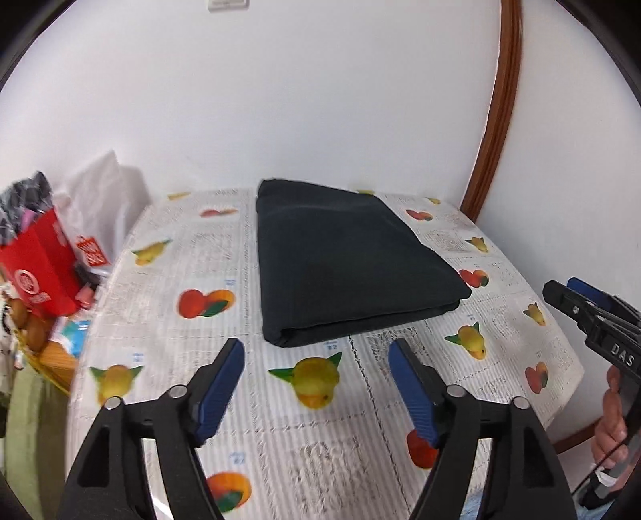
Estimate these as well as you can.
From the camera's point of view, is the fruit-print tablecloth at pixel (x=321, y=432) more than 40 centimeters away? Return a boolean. false
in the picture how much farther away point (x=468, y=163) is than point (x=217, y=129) 17.7 centimeters
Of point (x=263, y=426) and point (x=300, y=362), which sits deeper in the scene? point (x=300, y=362)
